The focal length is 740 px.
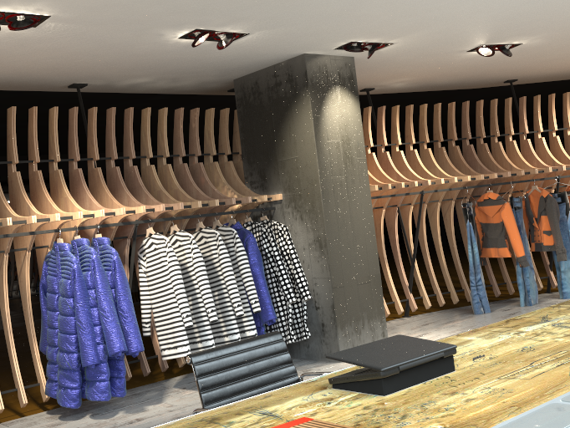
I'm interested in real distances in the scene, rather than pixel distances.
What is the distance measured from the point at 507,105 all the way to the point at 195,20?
17.9ft

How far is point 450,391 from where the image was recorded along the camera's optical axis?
88.8 inches

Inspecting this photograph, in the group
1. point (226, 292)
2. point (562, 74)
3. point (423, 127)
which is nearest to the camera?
point (226, 292)

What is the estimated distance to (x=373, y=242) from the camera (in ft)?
22.9

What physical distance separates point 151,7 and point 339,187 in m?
2.68

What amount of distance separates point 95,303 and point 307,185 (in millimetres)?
2199

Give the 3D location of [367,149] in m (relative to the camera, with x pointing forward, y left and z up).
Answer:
(8.79, -0.98, 0.77)

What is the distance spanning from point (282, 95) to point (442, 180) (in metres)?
2.32

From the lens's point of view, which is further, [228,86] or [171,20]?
[228,86]

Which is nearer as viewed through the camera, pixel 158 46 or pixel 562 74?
pixel 158 46

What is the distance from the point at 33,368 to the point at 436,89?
6.01 meters

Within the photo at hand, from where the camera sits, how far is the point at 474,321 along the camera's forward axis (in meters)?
7.94

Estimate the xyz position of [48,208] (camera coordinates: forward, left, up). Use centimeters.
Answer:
(618, 197, 5)

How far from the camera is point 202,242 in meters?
6.52

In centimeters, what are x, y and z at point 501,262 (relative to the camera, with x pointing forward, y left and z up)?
(924, -269, -60)

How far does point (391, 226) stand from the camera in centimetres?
887

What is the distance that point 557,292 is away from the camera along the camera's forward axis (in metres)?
9.32

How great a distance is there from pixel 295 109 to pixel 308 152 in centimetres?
44

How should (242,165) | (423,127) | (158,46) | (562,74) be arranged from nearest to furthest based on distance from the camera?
(158,46), (242,165), (423,127), (562,74)

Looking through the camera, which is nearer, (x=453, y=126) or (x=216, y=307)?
(x=216, y=307)

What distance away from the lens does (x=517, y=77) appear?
9.47m

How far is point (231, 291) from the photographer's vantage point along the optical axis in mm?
6209

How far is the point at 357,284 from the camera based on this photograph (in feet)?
22.4
